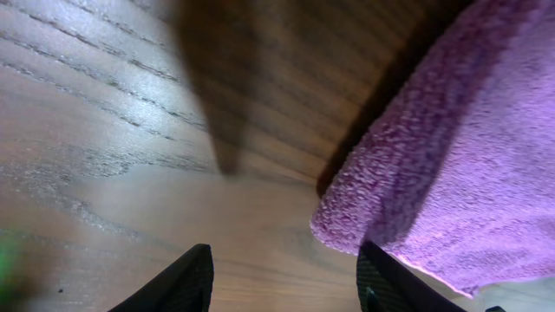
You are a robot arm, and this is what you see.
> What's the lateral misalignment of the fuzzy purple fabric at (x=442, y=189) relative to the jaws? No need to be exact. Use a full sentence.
In the left-right direction, the fuzzy purple fabric is displaced from the claw by 69 millimetres right.
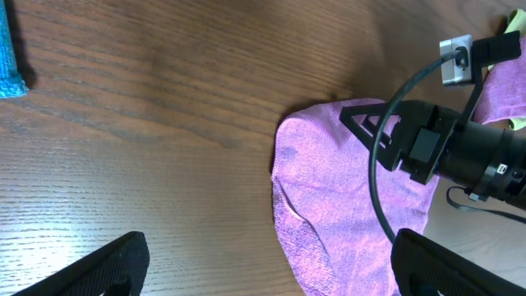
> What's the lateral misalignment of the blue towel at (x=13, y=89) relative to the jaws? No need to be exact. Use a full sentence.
In the left-right direction, the blue towel is displaced from the claw by 164 millimetres left.
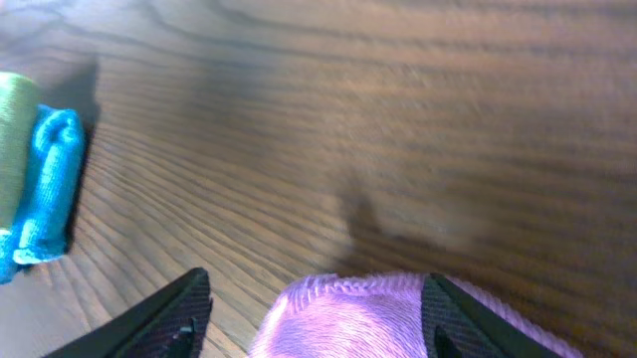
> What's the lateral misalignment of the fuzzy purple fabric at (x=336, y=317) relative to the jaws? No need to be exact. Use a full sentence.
In the left-right direction, the fuzzy purple fabric is displaced from the claw by 8 millimetres right.
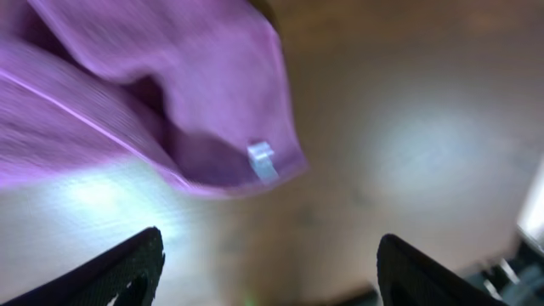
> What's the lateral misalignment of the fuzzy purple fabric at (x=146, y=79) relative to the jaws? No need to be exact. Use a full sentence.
In the left-right direction, the fuzzy purple fabric is displaced from the claw by 95 millimetres left.
